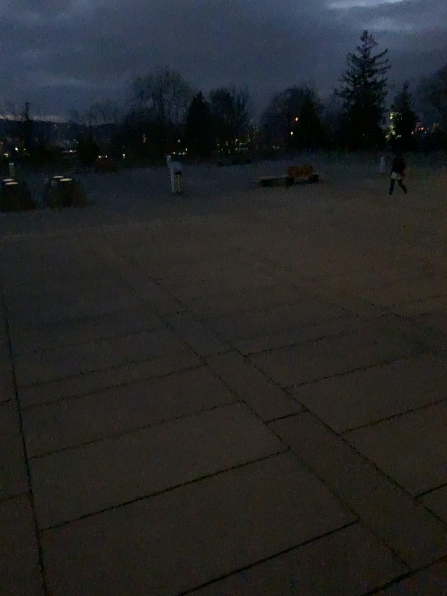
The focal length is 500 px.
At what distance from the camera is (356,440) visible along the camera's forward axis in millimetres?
3502

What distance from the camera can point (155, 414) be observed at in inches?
154

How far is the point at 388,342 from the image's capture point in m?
4.93

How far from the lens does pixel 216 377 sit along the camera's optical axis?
449cm

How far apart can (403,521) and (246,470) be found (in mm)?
972

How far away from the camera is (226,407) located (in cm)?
399

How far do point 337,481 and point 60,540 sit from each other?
5.44 ft

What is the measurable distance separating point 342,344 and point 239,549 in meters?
2.69

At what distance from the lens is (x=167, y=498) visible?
300 cm

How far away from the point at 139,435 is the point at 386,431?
180 centimetres

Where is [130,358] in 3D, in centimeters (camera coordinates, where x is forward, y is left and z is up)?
(490, 91, -66)

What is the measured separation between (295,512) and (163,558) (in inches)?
31.2

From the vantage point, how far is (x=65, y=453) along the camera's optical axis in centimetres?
343

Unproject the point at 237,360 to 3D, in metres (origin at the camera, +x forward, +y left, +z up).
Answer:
(4.77, -0.14, -0.67)

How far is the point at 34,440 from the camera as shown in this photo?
3.60 metres

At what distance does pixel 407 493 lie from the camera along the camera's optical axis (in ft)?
9.76

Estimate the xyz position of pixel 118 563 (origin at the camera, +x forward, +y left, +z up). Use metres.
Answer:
(2.57, 0.54, -1.41)
